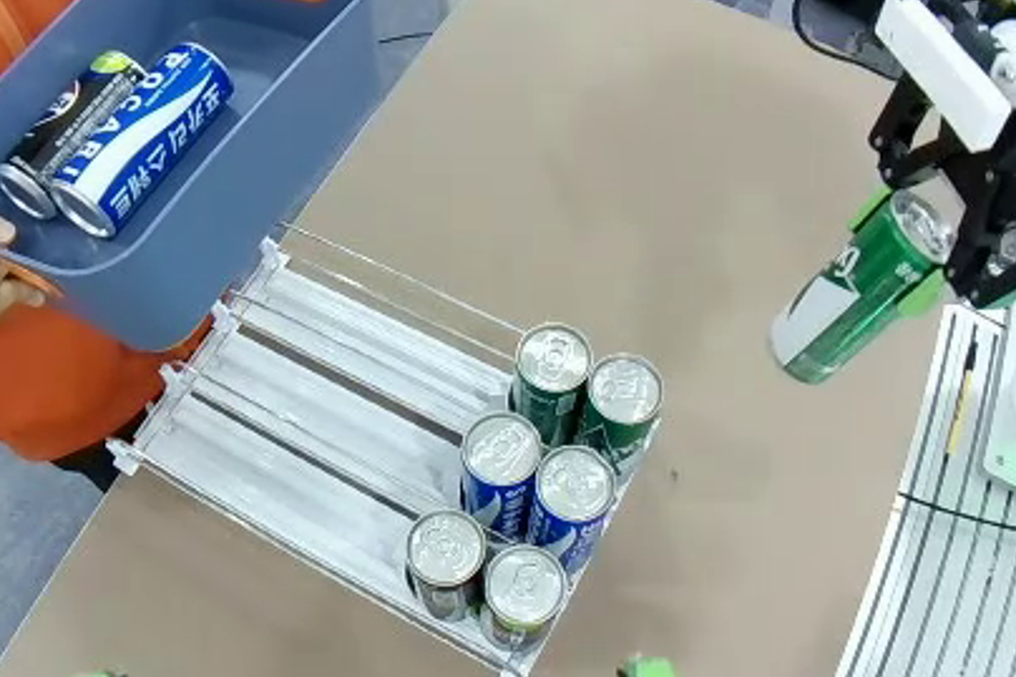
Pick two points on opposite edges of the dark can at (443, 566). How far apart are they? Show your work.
Real size ≈ 4.8 cm
Edge pixels: (406, 566), (481, 566)
Apparent size = 481 - 406 = 75 px
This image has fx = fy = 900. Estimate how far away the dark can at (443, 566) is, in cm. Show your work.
Depth = focal length × real size / apparent size = 900 × 4.8 / 75 = 57.6 cm
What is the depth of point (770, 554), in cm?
66.8
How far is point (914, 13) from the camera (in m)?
0.305
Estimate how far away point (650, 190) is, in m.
0.822
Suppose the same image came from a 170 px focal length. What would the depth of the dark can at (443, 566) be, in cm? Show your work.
Depth = focal length × real size / apparent size = 170 × 4.8 / 75 = 10.9 cm
